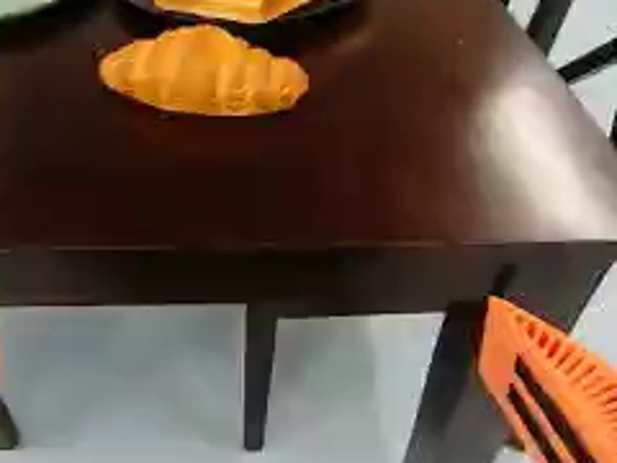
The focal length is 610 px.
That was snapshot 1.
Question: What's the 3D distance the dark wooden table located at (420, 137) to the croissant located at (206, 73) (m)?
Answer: 0.143 metres

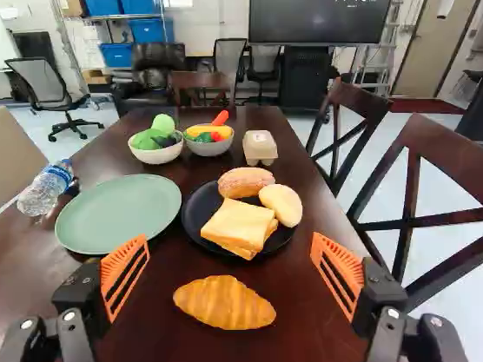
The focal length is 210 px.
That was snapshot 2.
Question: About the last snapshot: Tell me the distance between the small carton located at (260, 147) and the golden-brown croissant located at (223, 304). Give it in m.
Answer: 0.437 metres

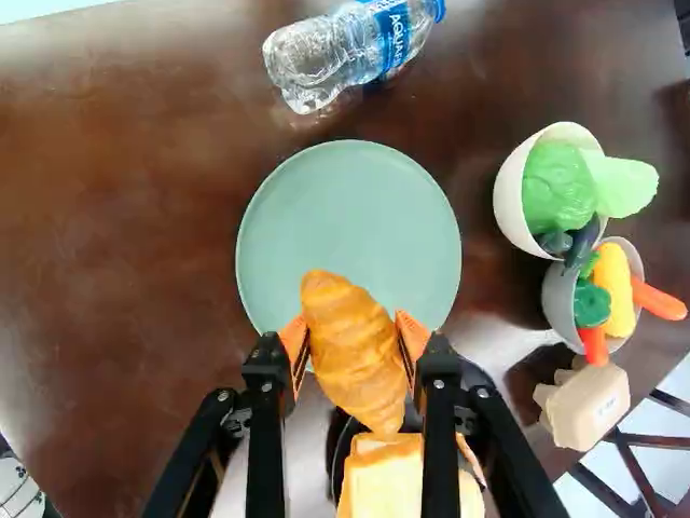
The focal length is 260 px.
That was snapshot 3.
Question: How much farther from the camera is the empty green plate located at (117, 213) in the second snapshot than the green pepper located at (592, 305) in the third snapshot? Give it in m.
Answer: 0.121 metres

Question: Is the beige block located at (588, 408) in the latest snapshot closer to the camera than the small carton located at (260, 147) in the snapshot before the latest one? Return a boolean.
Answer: True

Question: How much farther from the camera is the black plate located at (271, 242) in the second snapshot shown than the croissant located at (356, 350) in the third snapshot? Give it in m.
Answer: 0.229 metres

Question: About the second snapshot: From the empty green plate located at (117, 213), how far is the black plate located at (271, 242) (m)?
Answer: 0.331 metres

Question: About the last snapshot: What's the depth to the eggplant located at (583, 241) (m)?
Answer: 0.299 metres

